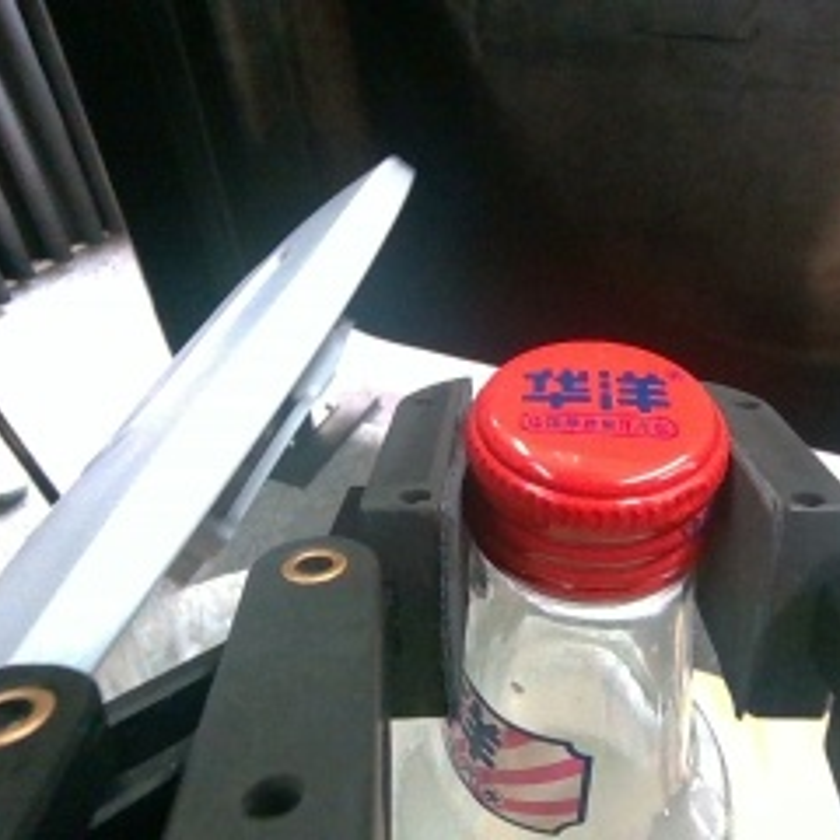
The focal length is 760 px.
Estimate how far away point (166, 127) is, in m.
1.162
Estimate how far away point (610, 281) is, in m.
1.231
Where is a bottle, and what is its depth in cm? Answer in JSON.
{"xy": [572, 750], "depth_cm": 9.4}
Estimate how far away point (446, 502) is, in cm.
8.0
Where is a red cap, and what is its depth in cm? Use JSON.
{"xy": [596, 435], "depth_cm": 8.9}
